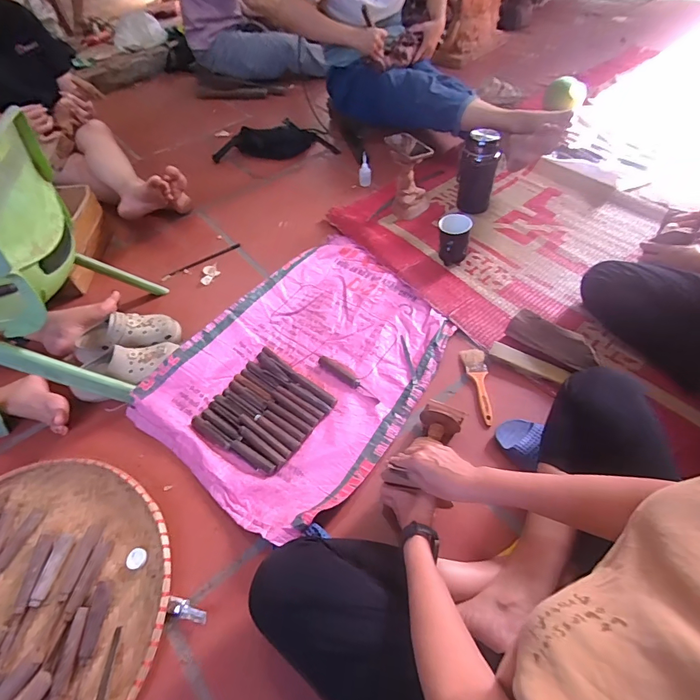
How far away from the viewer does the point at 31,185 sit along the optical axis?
2.301 feet

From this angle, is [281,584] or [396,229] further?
[396,229]

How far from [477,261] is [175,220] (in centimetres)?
93.8

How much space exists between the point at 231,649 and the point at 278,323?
62.8cm

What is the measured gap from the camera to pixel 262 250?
115.9 cm

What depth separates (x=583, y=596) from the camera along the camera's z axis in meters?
0.270

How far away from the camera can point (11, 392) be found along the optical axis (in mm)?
831

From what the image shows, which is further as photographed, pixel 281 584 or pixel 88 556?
pixel 88 556

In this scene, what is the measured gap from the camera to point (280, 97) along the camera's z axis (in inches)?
70.51

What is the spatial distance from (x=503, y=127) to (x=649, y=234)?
0.509 meters

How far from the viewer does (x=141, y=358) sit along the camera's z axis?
861 mm

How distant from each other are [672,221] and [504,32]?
1874 mm

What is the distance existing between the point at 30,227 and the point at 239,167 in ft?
3.012

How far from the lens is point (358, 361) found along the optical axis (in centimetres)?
88.7

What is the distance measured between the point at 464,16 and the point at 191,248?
1.726 metres

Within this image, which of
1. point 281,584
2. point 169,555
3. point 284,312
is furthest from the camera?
point 284,312

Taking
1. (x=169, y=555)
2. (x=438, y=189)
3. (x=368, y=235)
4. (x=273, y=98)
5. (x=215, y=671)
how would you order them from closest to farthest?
1. (x=215, y=671)
2. (x=169, y=555)
3. (x=368, y=235)
4. (x=438, y=189)
5. (x=273, y=98)

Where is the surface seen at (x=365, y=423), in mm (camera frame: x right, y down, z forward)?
(32, 146, 801)

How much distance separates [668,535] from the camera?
0.852 feet

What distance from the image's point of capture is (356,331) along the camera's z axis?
0.940 meters

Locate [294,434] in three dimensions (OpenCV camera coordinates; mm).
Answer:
(-109, 165, 787)

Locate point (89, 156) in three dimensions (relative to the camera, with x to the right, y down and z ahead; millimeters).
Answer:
(-816, -605, 1257)
